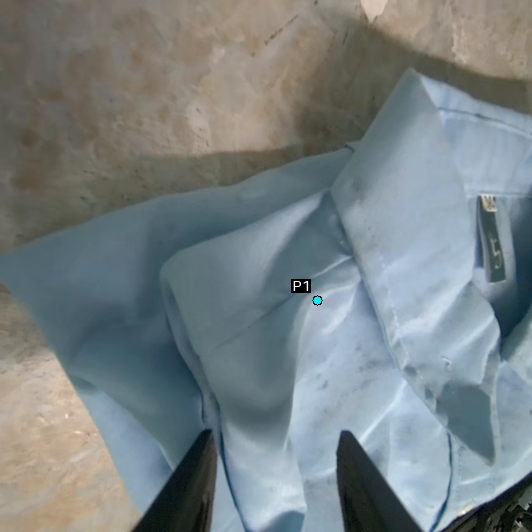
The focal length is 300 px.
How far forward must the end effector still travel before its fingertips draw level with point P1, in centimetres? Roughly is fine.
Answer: 2
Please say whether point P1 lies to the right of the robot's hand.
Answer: yes
